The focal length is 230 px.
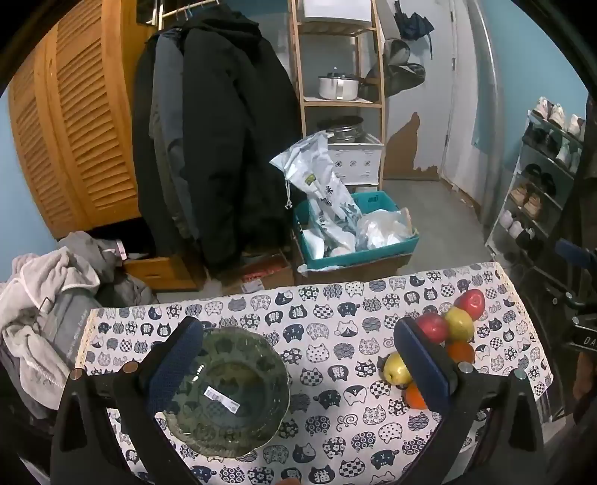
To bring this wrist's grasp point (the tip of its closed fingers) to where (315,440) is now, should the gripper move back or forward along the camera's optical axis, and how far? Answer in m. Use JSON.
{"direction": "forward", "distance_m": 0.128}

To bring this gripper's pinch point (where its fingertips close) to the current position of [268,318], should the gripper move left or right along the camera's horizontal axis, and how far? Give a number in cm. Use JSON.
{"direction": "left", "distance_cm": 5.7}

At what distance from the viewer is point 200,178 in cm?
49.8

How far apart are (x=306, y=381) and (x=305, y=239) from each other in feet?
1.278

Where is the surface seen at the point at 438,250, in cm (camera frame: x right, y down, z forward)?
(77.9, -0.9, 109.1)

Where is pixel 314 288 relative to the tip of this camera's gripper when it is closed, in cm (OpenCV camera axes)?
(3.7, 4.3, 35.0)

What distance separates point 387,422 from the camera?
28.4 cm

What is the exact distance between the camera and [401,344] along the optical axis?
9.5cm

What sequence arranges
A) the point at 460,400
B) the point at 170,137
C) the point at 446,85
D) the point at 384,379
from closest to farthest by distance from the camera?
the point at 460,400 < the point at 384,379 < the point at 170,137 < the point at 446,85

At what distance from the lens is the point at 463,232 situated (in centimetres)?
118.4

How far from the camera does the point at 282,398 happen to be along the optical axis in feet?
1.066

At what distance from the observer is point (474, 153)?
1246 mm

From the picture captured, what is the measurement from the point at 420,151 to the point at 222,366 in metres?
1.923

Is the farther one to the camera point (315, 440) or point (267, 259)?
point (267, 259)

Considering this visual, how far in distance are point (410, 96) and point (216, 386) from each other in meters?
1.897

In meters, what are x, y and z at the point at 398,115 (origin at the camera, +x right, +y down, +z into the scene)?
(0.742, -0.996, 1.339)

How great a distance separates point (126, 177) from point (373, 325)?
32.37 inches

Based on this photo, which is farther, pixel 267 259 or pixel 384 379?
pixel 267 259

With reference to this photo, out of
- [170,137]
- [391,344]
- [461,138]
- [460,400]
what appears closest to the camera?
[460,400]

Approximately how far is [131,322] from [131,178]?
0.451 meters

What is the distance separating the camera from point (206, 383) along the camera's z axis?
361 millimetres

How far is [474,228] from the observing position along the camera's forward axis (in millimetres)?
1207

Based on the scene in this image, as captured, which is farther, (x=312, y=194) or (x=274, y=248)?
(x=274, y=248)

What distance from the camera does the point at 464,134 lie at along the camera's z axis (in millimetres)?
1265

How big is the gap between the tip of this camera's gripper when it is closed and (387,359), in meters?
0.308

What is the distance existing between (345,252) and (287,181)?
10.21 inches

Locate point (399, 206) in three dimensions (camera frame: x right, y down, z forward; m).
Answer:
(0.688, -0.309, 1.420)
